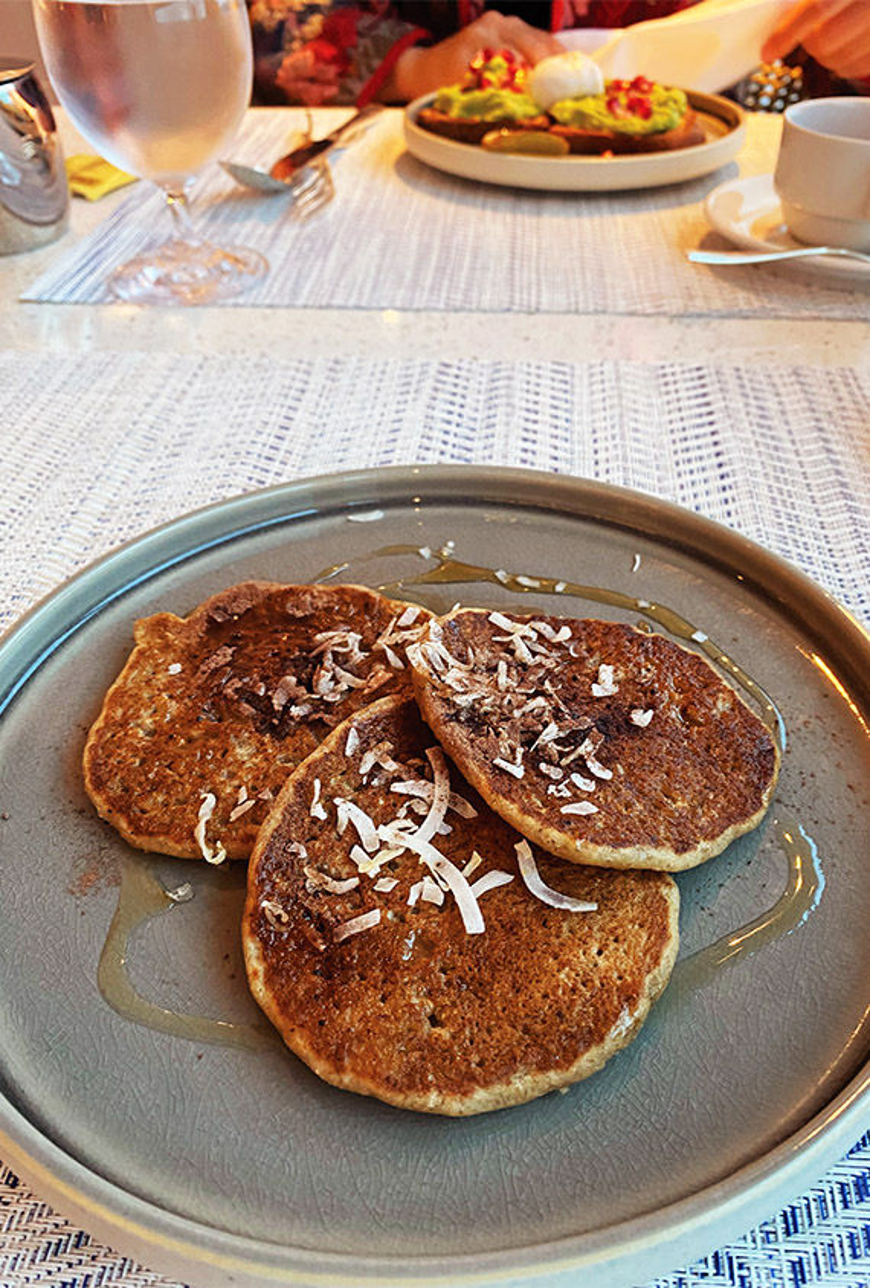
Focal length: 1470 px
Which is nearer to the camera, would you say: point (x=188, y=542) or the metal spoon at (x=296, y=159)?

It looks like point (x=188, y=542) is nearer.

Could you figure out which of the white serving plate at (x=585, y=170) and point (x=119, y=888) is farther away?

The farther one is the white serving plate at (x=585, y=170).

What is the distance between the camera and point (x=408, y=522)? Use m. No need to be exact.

Looks like 0.62m.

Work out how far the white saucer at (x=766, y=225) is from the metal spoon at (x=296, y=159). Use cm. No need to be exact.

The distance is about 32cm.

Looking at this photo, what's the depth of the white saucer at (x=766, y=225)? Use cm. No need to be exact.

The camera is 89cm from the white saucer at (x=766, y=225).

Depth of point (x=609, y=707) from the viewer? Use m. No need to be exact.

Around 0.53m.

